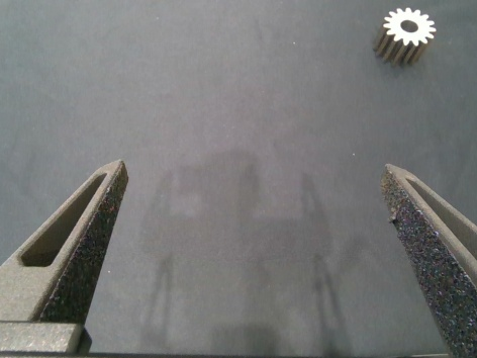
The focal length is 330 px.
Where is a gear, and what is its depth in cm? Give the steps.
Pixel: (404, 36)
Edges: (383, 25), (425, 48)
Size in the image = √((425 − 383)² + (48 − 25)²) = 48 px
Actual size ≈ 3.9 cm
Depth = focal length × actual size ÷ size in the image = 330 × 3.9 ÷ 48 = 26.8 cm
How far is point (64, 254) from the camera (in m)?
0.079
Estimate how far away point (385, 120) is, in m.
0.267
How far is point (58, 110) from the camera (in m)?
0.278
